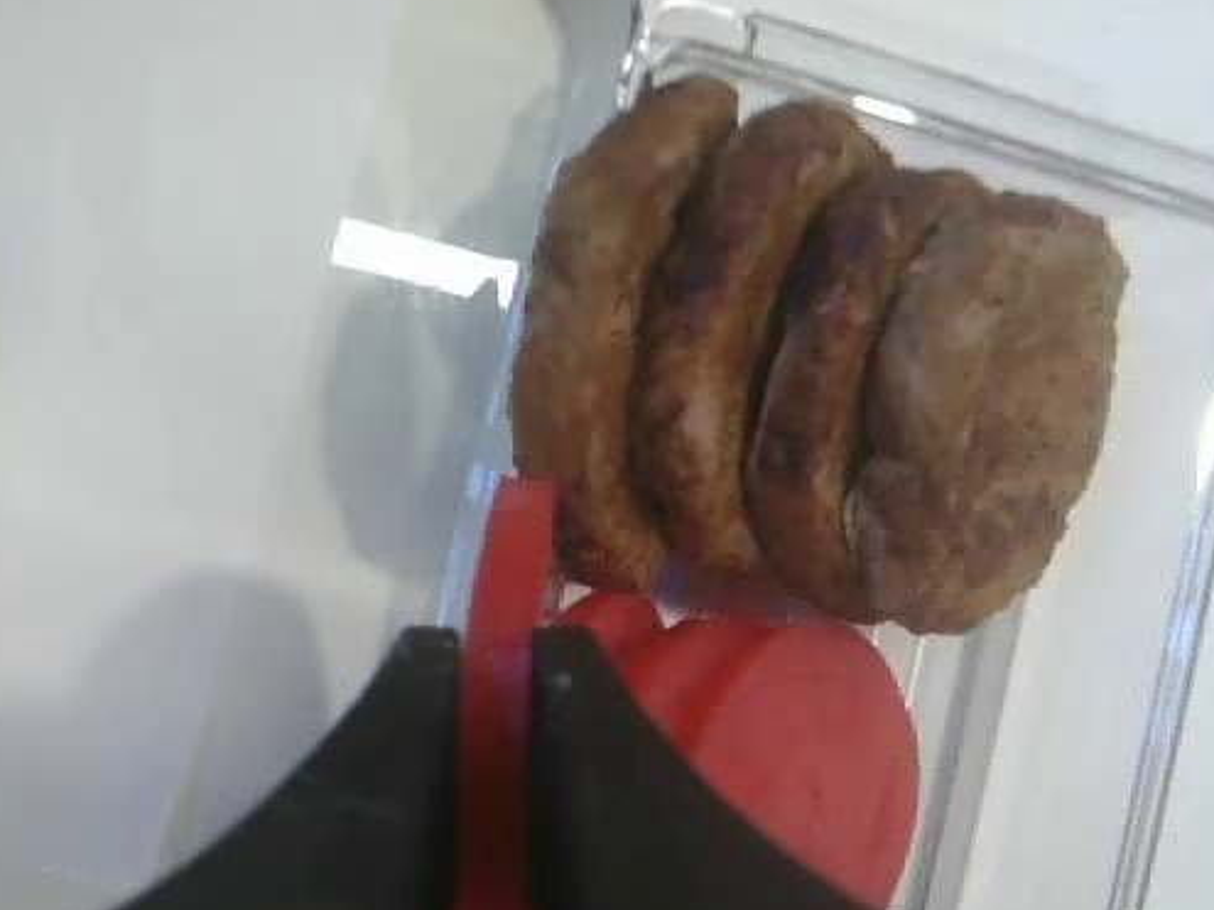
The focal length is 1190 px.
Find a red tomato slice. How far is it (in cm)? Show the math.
Position in the image: (621, 619)
Opposite edges: (593, 594), (626, 645)
Span in pixels = √((626 - 593)² + (645 - 594)²) = 61 px
Actual span ≈ 1.1 cm
Distance from the camera = focal length · actual span / span in pixels = 1190 · 1.1 / 61 = 21.5 cm
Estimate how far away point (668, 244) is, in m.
0.20
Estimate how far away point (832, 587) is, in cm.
22.7
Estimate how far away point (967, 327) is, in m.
0.21
